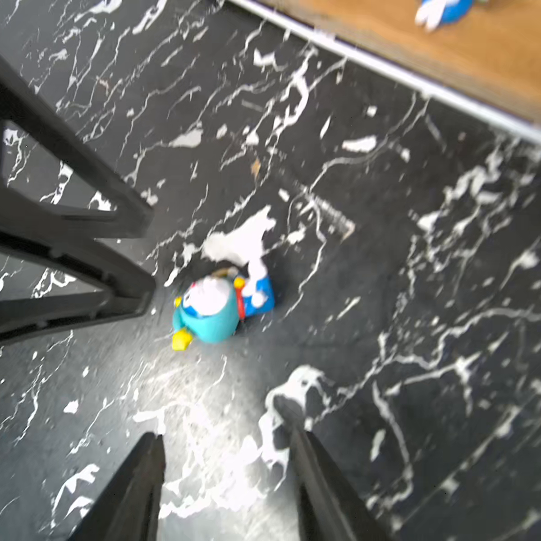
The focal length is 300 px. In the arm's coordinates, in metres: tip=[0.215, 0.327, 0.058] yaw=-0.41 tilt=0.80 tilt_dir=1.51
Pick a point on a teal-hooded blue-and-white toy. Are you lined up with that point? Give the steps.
Teal-hooded blue-and-white toy: pixel (224, 297)
Where the gripper would land if it went straight down: (264, 422)
Gap right in the image ≈ -0.012 m
Gap up in the image ≈ 0.049 m
Image right, in the arm's axes = (cos(yaw), sin(yaw)) = (cos(-0.41), sin(-0.41)) = (0.917, -0.399)
Image up, in the arm's axes = (-sin(yaw), cos(yaw)) = (0.399, 0.917)
Move = gap right · image right + gap up · image up = -0.012 · (0.917, -0.399) + 0.049 · (0.399, 0.917) = (0.009, 0.050) m
Goal = tip + move = (0.215, 0.327) + (0.009, 0.050) = (0.224, 0.377) m
Distance to move = √(0.009² + 0.050²) = 0.051 m
Lined up (within 0.02 m)? 0.051 ≥ 0.02, so no
